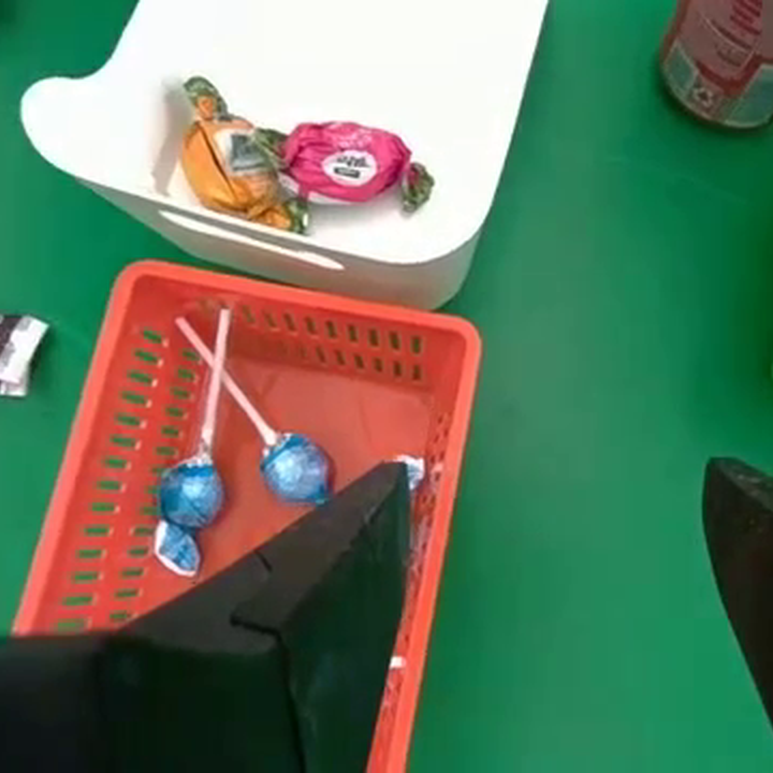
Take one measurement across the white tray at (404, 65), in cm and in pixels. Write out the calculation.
True span ≈ 13.0 cm
Edges: (44, 154), (503, 154)
Span in pixels = 503 - 44 = 459 px
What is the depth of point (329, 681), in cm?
7.0
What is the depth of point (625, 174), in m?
0.29
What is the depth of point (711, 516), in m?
0.10
